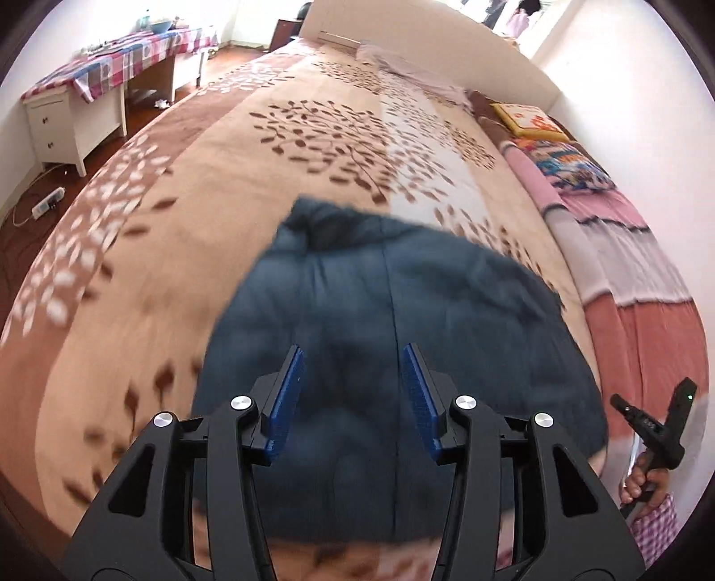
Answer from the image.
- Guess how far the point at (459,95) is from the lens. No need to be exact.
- 118 cm.
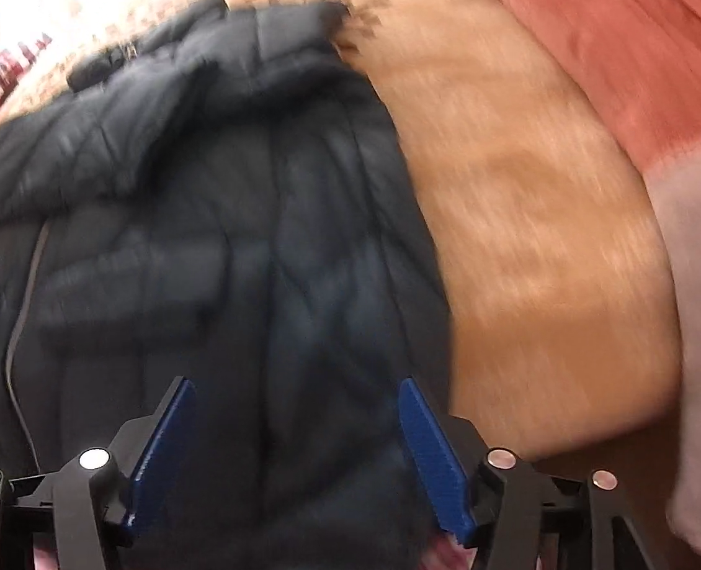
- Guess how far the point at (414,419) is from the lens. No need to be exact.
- 10 cm.
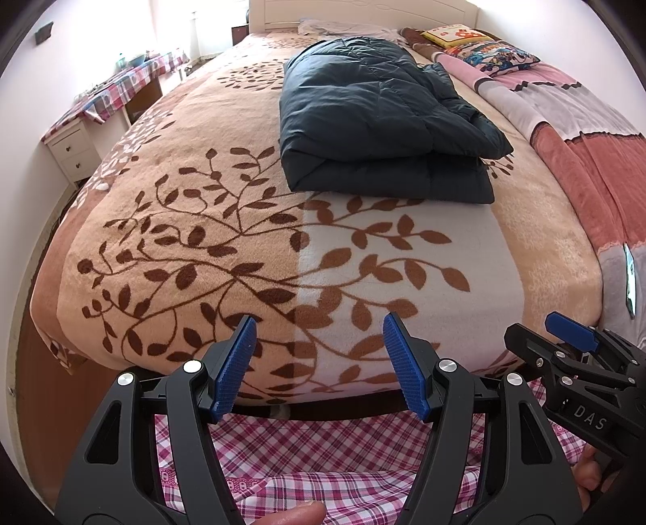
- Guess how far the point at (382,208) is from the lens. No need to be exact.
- 26 cm.
